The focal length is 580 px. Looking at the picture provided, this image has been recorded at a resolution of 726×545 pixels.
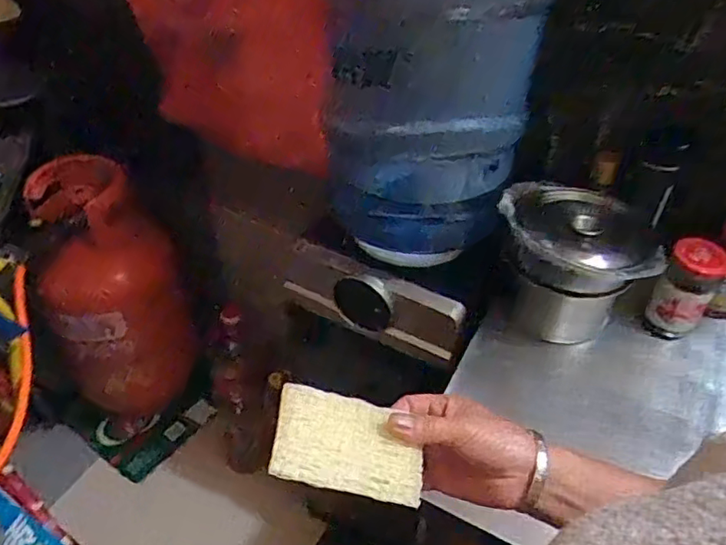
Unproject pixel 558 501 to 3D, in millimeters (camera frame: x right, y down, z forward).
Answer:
(137, 161, 407)

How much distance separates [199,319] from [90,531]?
0.552 meters

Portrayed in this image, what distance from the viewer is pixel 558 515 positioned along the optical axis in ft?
1.343

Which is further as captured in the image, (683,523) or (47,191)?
(47,191)

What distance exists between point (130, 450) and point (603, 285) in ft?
4.161

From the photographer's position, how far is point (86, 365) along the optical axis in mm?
1545

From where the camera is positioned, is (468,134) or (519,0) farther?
(468,134)

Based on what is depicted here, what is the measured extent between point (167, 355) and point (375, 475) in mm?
1073

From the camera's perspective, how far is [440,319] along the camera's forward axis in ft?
2.443

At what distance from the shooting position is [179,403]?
1.537 m

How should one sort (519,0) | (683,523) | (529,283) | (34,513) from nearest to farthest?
(683,523), (519,0), (529,283), (34,513)

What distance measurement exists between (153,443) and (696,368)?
1275mm

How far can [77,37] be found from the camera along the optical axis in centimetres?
127.9

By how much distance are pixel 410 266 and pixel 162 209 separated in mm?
755

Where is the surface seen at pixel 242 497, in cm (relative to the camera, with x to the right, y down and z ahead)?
(-27.5, 51.5, 133.0)

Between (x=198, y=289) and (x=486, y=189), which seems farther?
(x=198, y=289)

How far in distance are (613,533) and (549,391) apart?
1.385 ft

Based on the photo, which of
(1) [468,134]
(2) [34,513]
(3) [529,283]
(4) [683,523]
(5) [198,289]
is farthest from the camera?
(5) [198,289]

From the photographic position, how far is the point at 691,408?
0.666 metres

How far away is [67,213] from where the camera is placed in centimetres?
120.5

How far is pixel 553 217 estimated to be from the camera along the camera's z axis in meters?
0.707

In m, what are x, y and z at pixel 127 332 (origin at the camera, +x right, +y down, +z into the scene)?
(-0.536, 0.137, 1.318)

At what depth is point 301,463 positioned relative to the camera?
39.1 cm
